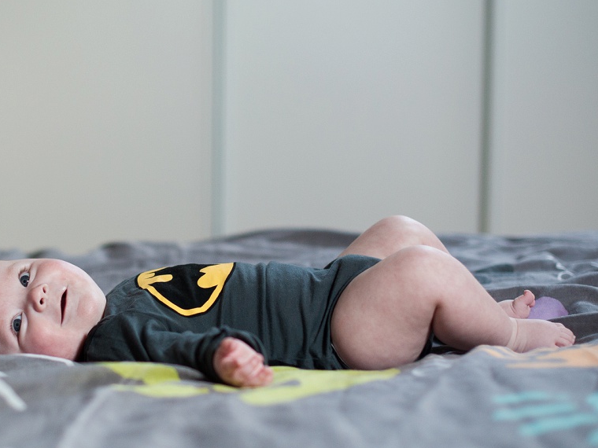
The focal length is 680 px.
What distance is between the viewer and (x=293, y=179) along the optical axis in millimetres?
3149

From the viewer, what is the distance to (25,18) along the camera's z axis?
114 inches

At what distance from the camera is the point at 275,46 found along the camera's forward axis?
3101mm

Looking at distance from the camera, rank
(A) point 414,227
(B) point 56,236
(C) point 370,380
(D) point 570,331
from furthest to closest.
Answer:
(B) point 56,236 → (A) point 414,227 → (D) point 570,331 → (C) point 370,380

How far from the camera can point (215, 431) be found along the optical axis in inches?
21.8

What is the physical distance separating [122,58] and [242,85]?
55 cm

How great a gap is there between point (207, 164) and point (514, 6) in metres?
1.54

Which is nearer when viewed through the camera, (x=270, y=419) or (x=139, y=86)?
(x=270, y=419)

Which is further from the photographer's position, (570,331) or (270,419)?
(570,331)

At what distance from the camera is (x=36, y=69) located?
9.62ft

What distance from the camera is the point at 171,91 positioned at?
3.04 metres

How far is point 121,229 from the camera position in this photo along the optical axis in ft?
10.0

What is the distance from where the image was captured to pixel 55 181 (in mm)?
2987

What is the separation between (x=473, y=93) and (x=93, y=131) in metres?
1.72

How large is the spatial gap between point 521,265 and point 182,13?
2.15m

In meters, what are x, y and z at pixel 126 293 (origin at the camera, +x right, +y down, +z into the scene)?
(-0.25, 0.10, 0.97)

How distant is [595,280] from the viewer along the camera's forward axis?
48.3 inches

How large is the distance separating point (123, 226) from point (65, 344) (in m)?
2.22

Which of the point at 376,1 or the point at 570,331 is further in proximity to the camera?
the point at 376,1

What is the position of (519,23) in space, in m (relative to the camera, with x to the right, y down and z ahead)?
(0.97, -0.89, 3.16)

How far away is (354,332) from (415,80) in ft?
8.05

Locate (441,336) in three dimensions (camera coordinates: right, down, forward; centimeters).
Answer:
(18, 14, 89)

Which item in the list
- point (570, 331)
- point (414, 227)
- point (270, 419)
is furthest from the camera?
point (414, 227)
